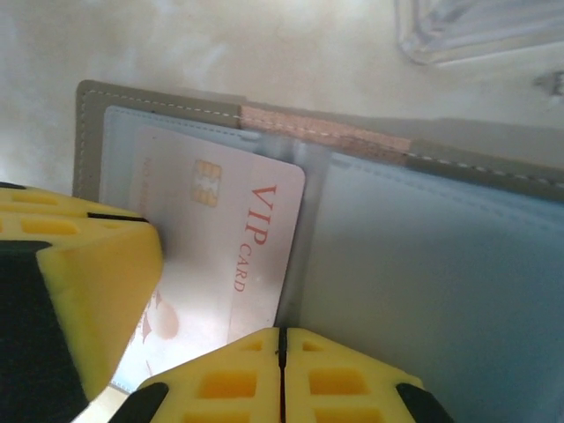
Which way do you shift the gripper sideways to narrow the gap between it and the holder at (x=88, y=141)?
left

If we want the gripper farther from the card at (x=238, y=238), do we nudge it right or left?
right

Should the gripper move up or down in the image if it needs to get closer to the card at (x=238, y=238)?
up

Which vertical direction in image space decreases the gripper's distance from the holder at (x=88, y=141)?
up

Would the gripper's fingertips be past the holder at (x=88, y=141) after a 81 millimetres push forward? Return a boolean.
true

